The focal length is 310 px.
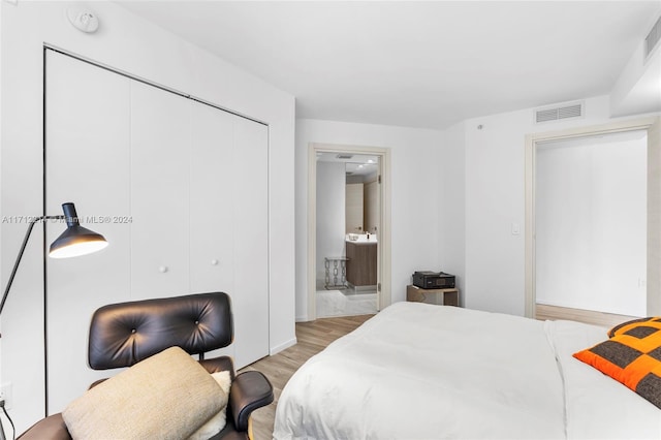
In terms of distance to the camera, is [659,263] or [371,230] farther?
[371,230]

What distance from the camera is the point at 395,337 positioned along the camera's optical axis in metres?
1.84

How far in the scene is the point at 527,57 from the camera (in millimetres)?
2385

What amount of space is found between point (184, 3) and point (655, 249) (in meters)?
4.20

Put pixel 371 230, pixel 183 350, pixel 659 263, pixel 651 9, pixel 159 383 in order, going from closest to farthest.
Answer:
pixel 159 383 < pixel 183 350 < pixel 651 9 < pixel 659 263 < pixel 371 230

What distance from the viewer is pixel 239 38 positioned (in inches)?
85.7

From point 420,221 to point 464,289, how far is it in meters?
1.07

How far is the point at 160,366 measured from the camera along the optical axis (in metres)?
1.25

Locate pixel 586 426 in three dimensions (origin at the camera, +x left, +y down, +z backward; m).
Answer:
(-0.87, 0.70, -1.04)

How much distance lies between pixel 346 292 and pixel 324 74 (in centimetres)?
386

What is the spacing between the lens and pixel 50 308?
1.57 meters

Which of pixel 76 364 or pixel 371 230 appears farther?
pixel 371 230

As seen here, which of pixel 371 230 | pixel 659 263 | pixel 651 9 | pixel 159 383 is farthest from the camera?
pixel 371 230

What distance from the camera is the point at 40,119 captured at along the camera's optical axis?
1.53 m

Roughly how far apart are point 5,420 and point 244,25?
2.50 metres

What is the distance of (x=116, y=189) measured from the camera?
1.83 m

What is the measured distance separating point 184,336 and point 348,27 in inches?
82.6

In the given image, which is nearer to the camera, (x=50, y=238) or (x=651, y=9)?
(x=50, y=238)

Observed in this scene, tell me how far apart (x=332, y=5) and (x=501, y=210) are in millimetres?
2964

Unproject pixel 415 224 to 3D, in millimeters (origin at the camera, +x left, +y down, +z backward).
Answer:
(-1208, 66, -4340)

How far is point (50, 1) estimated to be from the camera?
155 centimetres

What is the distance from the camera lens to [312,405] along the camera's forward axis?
1.41 metres

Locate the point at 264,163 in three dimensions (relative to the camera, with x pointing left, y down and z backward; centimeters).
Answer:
(62, -53, -288)
